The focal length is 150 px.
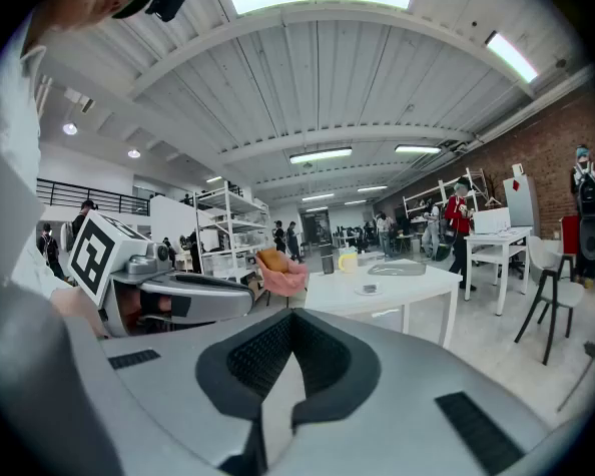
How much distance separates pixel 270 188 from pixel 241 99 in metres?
3.465

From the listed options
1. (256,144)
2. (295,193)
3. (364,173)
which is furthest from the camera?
(295,193)

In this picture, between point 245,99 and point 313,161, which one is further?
point 313,161

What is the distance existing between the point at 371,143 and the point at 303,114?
6.119ft

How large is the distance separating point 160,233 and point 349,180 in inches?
322.05

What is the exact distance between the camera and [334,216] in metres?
5.882

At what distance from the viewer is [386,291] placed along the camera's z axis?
0.648m

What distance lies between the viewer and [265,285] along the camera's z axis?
7.839ft

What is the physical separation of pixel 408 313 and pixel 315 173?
4199mm

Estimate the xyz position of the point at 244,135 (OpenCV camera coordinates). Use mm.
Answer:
(-907, -1769, 2240)

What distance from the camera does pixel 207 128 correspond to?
1.840 m

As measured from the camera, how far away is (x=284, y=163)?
353.4 centimetres

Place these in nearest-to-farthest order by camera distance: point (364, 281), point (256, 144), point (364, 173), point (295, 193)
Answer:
point (364, 281), point (256, 144), point (364, 173), point (295, 193)

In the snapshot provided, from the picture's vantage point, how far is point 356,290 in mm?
725

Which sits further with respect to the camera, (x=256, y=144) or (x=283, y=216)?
(x=283, y=216)

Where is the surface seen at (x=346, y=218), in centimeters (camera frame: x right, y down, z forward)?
(194.3, -75.8, 587.6)

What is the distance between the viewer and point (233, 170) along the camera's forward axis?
3198 millimetres

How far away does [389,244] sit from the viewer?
14.670ft

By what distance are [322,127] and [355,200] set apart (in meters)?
3.821

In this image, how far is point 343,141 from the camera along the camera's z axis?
280.6cm

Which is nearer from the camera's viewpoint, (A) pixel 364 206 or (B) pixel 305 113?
(B) pixel 305 113

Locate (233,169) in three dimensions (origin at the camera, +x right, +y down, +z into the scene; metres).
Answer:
(-1.483, -1.589, 3.194)

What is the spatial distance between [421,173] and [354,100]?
430.6 centimetres
